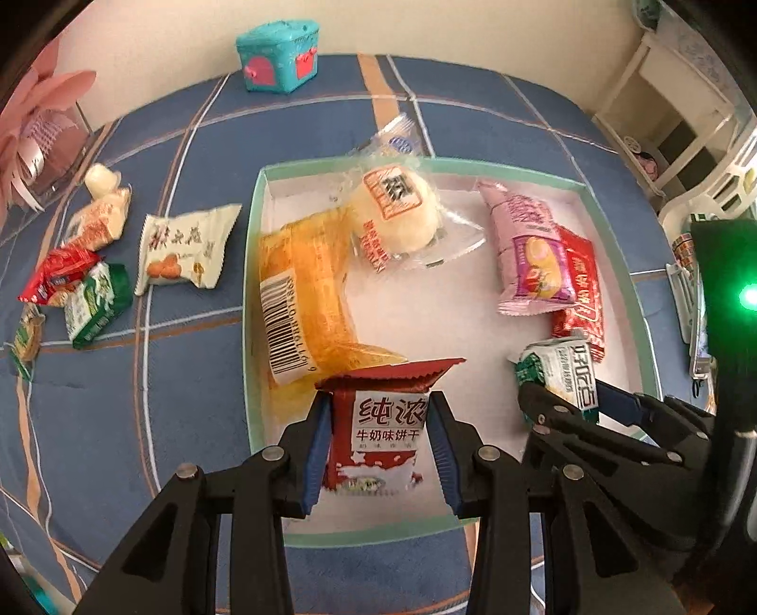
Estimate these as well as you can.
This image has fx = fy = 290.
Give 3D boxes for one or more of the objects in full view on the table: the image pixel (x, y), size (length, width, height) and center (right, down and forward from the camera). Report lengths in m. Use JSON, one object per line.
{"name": "cream snack packet", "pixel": [190, 247], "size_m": [0.090, 0.064, 0.017], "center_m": [-0.143, -0.045, 0.171]}

